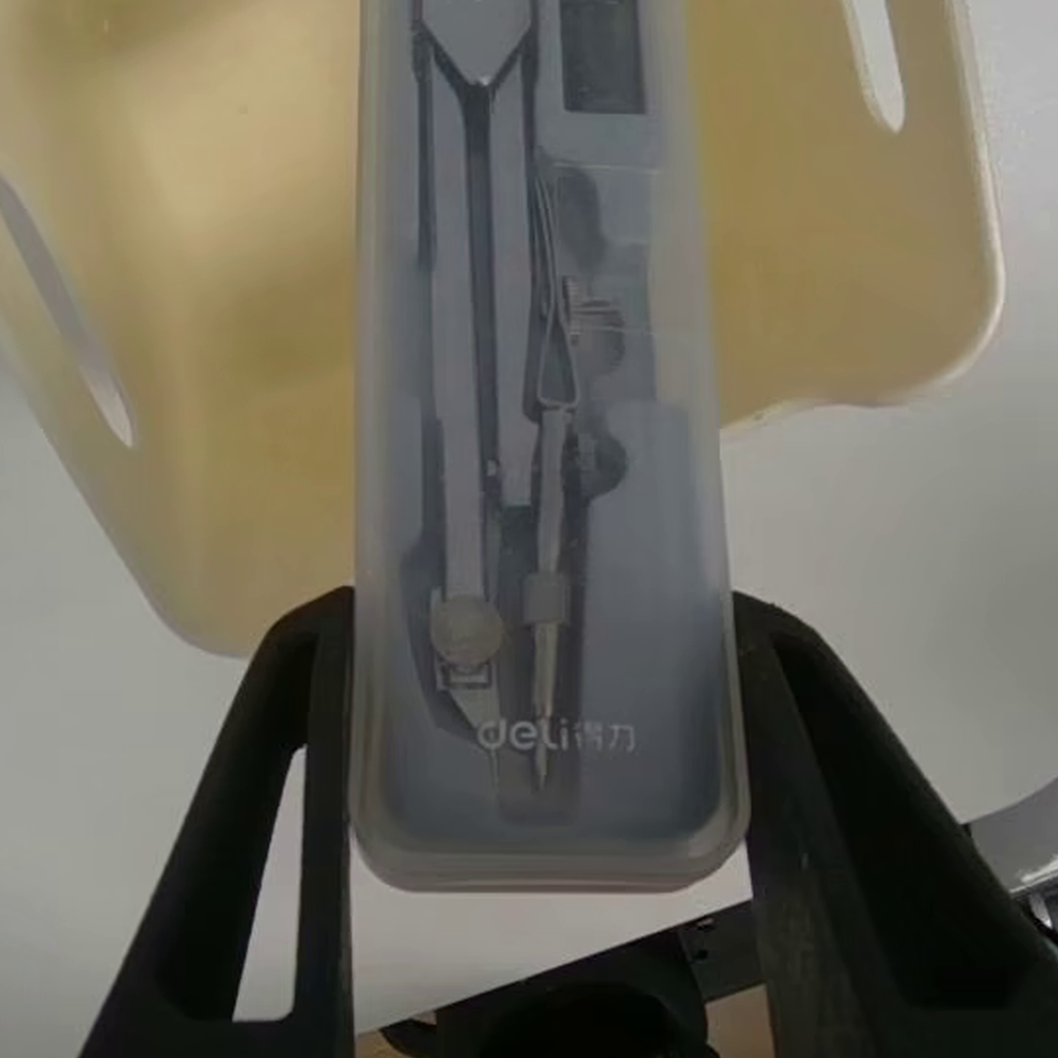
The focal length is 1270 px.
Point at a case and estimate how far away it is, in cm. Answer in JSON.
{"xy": [537, 351], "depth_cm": 11.9}
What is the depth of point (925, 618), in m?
0.32
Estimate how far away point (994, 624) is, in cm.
32.1
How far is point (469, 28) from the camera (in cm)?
12.5
